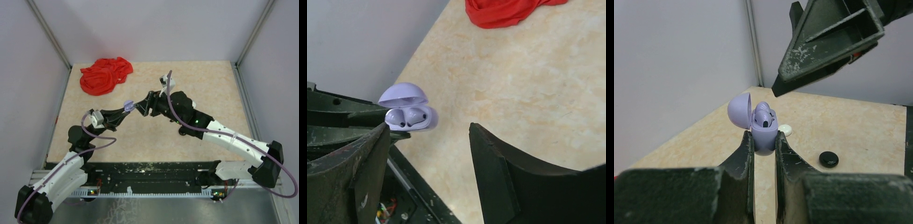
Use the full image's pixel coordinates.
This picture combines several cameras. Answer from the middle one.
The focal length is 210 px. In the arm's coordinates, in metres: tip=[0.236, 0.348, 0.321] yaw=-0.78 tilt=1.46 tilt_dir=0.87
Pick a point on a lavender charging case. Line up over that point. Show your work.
Lavender charging case: at (411, 114)
Spot straight below the gripper: (529, 186)
Error right in the image ~ -0.025 m
Error up in the image ~ 0.021 m
Image right, in the arm's axes = (cos(yaw), sin(yaw)) = (cos(-0.78), sin(-0.78)) = (0.711, -0.703)
Image up, in the arm's axes = (-sin(yaw), cos(yaw)) = (0.703, 0.711)
Move = error right * image right + error up * image up = -0.025 * (0.711, -0.703) + 0.021 * (0.703, 0.711) = (-0.003, 0.033) m
Goal = tip + move = (0.236, 0.348) + (-0.003, 0.033) = (0.233, 0.381) m
Distance to move = sqrt((-0.003)**2 + 0.033**2) = 0.033 m
Lined up before the move (within 0.02 m)? 0.033 >= 0.02, so no
